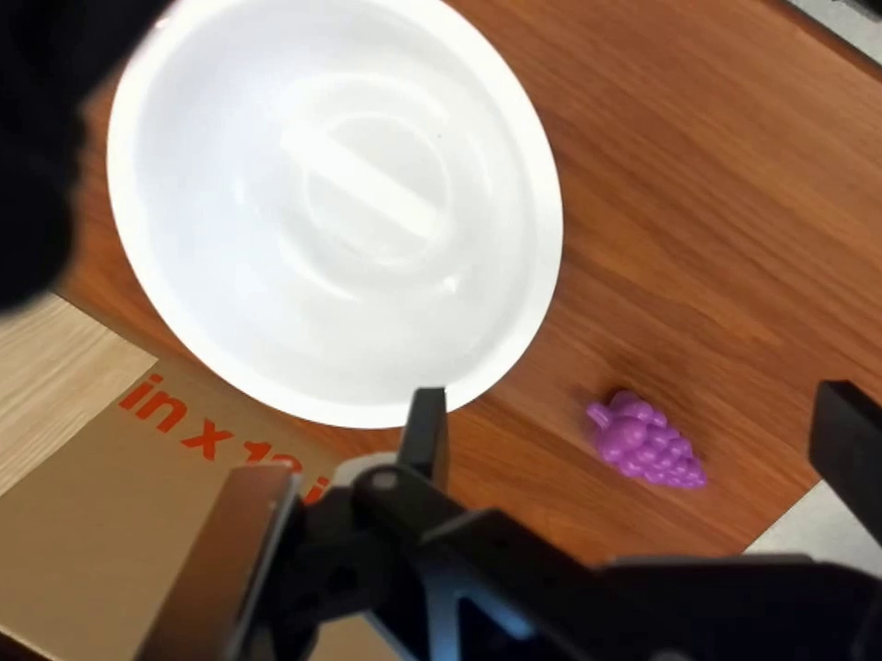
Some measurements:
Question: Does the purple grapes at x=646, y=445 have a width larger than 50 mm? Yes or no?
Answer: no

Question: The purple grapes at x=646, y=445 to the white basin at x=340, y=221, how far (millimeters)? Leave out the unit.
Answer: 207

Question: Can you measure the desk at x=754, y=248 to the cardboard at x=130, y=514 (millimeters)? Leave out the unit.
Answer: 359

